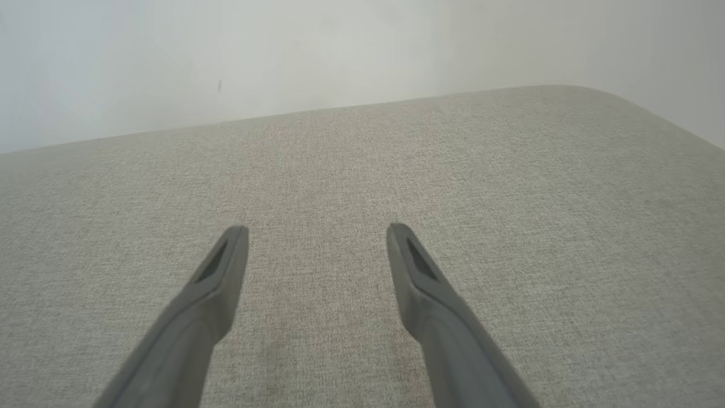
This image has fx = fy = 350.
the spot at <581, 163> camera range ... 255 millimeters
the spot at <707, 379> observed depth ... 133 millimeters
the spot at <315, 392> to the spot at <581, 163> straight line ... 234 millimeters
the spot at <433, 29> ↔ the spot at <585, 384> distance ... 481 millimeters
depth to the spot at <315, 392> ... 130 millimeters
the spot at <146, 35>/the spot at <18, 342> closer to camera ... the spot at <18, 342>
